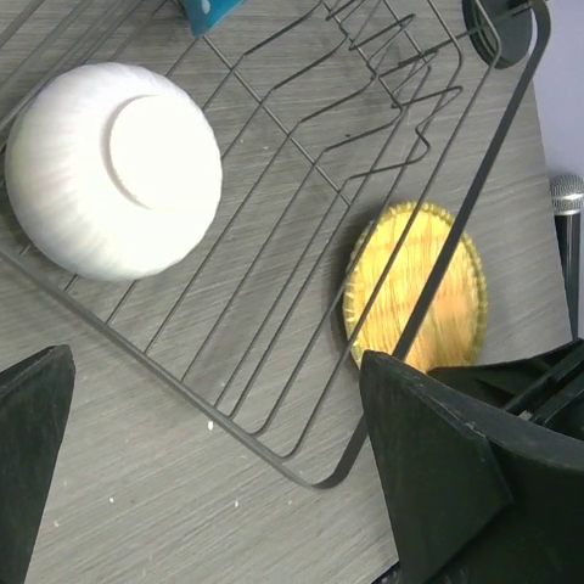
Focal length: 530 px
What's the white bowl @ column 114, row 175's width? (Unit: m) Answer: My estimate is 0.104 m.
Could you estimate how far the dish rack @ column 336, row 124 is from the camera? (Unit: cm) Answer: It's roughly 43.6 cm from the lens.
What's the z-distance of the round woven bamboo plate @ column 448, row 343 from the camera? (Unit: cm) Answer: Around 48.8 cm.
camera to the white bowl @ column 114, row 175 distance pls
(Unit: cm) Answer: 24.0 cm from the camera.
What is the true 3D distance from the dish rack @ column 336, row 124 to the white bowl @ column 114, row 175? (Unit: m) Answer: 0.258 m
